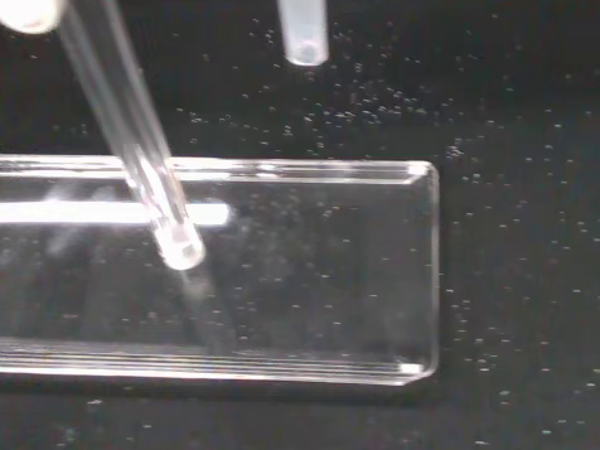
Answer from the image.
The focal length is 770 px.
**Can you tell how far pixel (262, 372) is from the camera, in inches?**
11.0in from the camera.

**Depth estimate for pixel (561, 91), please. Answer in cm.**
It's 34.9cm away.

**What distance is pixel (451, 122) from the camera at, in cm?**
It's about 34.4cm away.

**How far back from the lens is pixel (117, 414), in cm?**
Looks like 27.9cm.

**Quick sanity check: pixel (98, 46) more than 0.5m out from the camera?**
no

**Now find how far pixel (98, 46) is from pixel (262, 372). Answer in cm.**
Around 13.0cm.

